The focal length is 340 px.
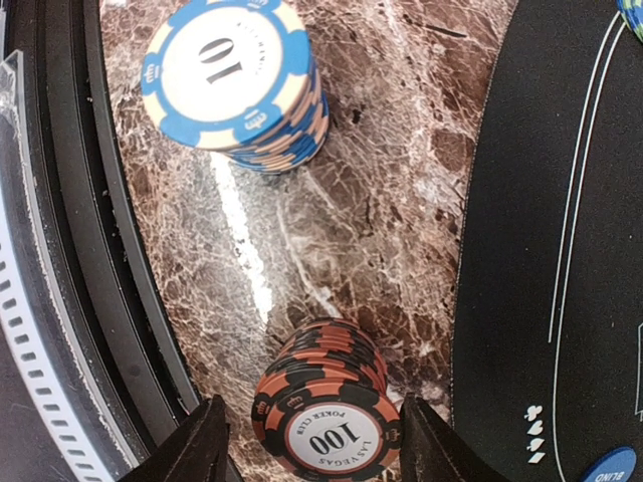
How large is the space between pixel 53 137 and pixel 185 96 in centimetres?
12.1

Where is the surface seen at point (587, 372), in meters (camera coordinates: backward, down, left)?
(-0.117, 0.061, -0.128)

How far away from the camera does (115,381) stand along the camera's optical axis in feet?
0.461

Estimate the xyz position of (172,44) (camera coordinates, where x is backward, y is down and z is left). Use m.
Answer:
(-0.065, -0.045, 0.032)

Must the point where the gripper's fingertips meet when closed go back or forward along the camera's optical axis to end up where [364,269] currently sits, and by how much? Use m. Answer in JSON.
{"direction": "forward", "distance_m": 0.031}

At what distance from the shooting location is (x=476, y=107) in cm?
11.4

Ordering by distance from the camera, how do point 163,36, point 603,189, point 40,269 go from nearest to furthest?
point 163,36 → point 603,189 → point 40,269

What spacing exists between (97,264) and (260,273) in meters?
0.078

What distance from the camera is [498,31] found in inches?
4.27

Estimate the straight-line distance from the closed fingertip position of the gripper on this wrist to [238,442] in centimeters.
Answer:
6.9

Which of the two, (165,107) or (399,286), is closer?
(165,107)

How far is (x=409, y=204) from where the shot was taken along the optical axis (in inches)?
4.73

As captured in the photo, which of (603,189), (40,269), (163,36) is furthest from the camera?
(40,269)

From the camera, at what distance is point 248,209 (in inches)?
4.96

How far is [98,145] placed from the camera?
0.426 ft

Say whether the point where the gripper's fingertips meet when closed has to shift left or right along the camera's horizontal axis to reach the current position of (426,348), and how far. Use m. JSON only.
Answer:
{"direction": "right", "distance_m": 0.044}

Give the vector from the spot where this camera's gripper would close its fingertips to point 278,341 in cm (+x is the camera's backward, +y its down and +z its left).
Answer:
(-3.6, -1.3, 1.4)

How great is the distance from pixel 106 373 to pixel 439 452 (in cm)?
15.2

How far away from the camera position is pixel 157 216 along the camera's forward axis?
130 mm

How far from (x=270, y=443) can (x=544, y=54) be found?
174 millimetres

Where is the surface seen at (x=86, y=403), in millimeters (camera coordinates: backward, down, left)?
(-142, 86, 120)

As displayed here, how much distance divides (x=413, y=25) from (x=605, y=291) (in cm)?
13.9

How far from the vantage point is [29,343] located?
143mm

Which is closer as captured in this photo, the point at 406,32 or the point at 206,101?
the point at 206,101

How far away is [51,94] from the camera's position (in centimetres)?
12.9

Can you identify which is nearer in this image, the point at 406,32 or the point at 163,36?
the point at 163,36
